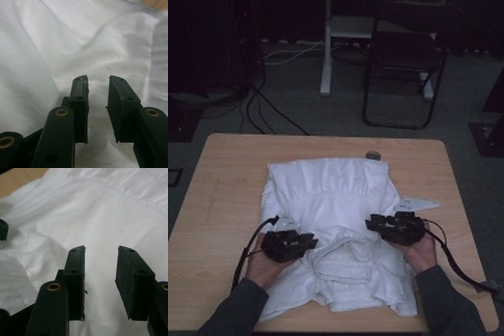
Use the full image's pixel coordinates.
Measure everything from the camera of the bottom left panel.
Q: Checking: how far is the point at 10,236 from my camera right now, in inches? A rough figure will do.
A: 11
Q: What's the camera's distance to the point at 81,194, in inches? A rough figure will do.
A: 13
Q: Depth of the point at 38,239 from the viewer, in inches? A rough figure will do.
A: 10
